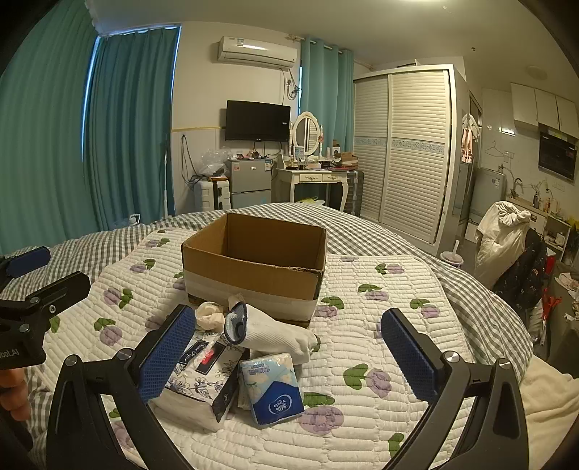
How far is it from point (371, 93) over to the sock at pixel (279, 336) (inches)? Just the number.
120.3

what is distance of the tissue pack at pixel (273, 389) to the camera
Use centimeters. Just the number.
18.6

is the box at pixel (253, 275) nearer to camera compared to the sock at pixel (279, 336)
Nope.

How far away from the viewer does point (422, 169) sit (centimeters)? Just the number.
195.5

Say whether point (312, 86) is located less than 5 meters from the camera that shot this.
Yep.

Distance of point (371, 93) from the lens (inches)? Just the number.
88.7

